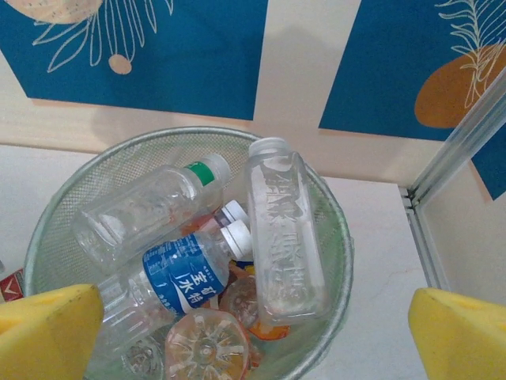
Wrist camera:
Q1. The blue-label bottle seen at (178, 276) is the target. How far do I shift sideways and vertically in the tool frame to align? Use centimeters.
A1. 6.0 cm to the left, 9.7 cm down

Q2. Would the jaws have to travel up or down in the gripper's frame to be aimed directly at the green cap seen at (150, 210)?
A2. Down

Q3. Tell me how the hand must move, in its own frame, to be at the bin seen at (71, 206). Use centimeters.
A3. 16.6 cm to the left, 6.7 cm down, 17.3 cm forward

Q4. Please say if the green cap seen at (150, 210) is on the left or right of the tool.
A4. Left

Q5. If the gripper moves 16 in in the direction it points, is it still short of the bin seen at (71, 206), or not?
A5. No

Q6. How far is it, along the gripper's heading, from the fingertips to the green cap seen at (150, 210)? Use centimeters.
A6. About 16.9 cm

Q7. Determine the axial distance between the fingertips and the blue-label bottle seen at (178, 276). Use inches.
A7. About 4.6 in

